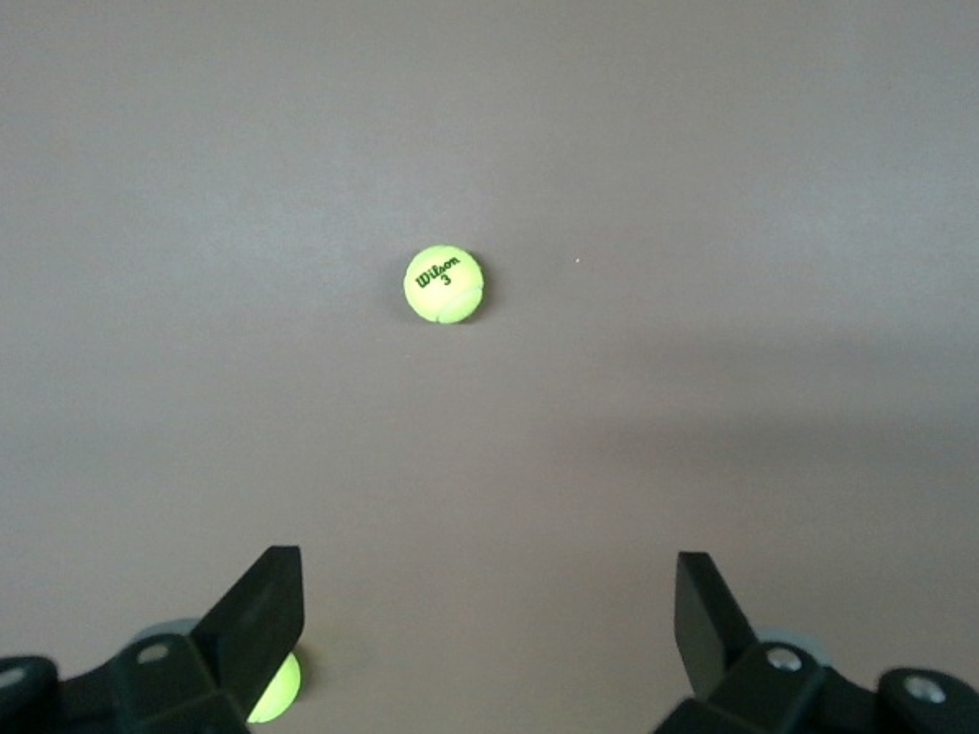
- How far past the fingertips, in the pointing direction, is the yellow-green tennis ball at 443,279 (centimetres)?
- 37.8 cm
- The yellow-green tennis ball at 443,279 — how much sideways and how much up or down to line up (centimetres)?
- Left by 6.3 cm / up by 8.7 cm
